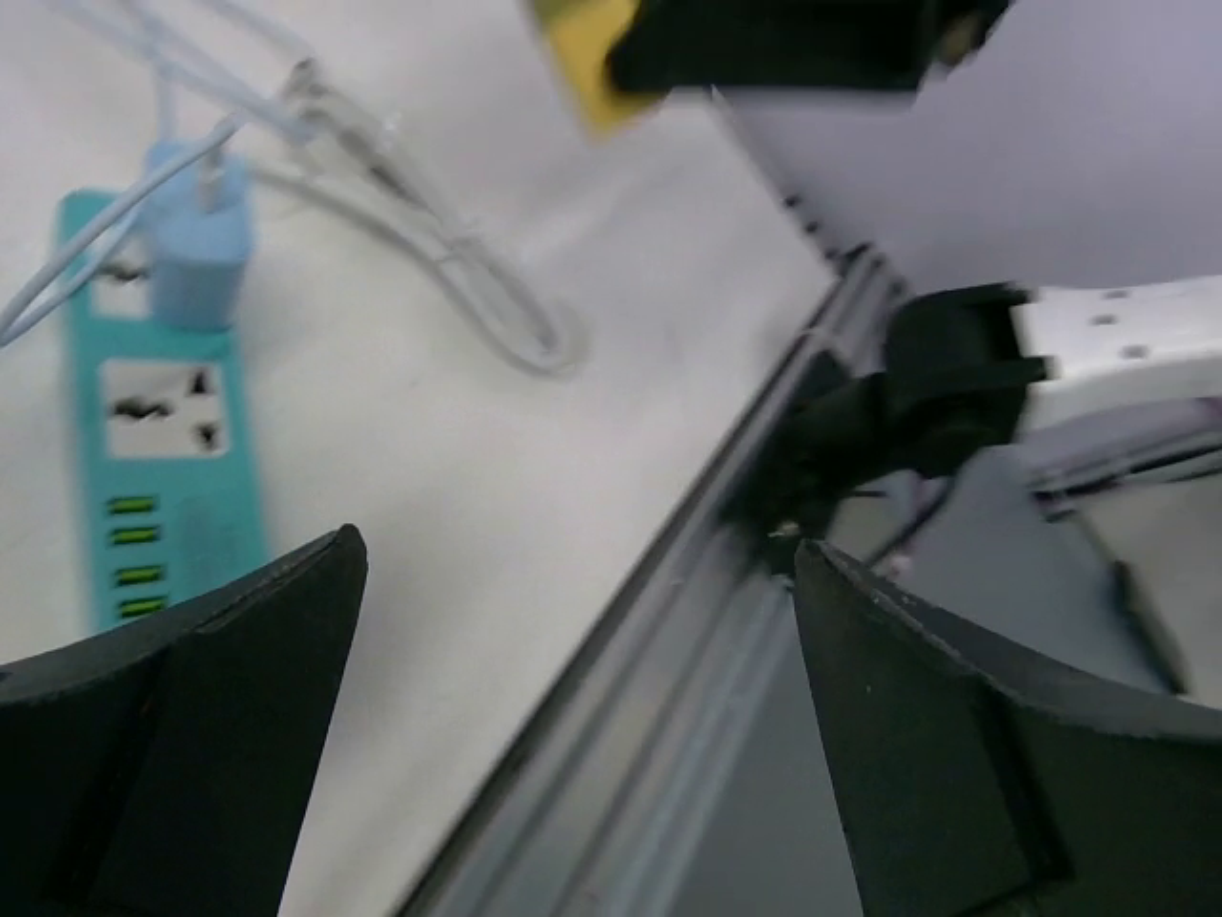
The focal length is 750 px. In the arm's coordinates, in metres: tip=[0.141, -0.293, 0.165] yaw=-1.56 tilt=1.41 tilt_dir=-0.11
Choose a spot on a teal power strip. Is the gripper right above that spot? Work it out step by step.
Teal power strip: pixel (172, 520)
Going straight down, the gripper lands at: (319, 680)
Offset right in the image ≈ -0.062 m
Offset up in the image ≈ 0.034 m
Image right, in the arm's axes = (cos(yaw), sin(yaw)) = (cos(-1.56), sin(-1.56)) = (0.011, -1.000)
Image up, in the arm's axes = (-sin(yaw), cos(yaw)) = (1.000, 0.011)
Move = offset right × image right + offset up × image up = -0.062 × (0.011, -1.000) + 0.034 × (1.000, 0.011) = (0.033, 0.062) m
New position = tip + move = (0.141, -0.293) + (0.033, 0.062) = (0.174, -0.231) m
Length of the move = √(0.033² + 0.062²) = 0.070 m
Lined up (within 0.02 m)? 0.070 ≥ 0.02, so no
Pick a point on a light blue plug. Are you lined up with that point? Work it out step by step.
Light blue plug: pixel (201, 247)
Going straight down, the gripper lands at: (319, 680)
Offset right in the image ≈ -0.079 m
Offset up in the image ≈ 0.102 m
Image right, in the arm's axes = (cos(yaw), sin(yaw)) = (cos(-1.56), sin(-1.56)) = (0.011, -1.000)
Image up, in the arm's axes = (-sin(yaw), cos(yaw)) = (1.000, 0.011)
Move = offset right × image right + offset up × image up = -0.079 × (0.011, -1.000) + 0.102 × (1.000, 0.011) = (0.101, 0.080) m
New position = tip + move = (0.141, -0.293) + (0.101, 0.080) = (0.242, -0.213) m
Length of the move = √(0.101² + 0.080²) = 0.129 m
Lined up (within 0.02 m)? 0.129 ≥ 0.02, so no
